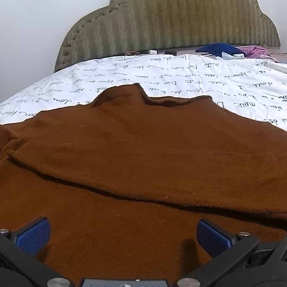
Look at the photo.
From where this photo was taken, how far away is the padded olive headboard near [172, 16] in cm? Round it.

131 centimeters

What is the depth value of the surface at [181, 147] in cm? Round it.

28 centimeters

closer to camera: the surface at [267, 22] or the white printed bedsheet near [261, 87]?

the white printed bedsheet near [261, 87]

Estimate the camera's range to the brown high-necked sweater near [142, 153]. Measure in cm. Round it.

26 centimeters

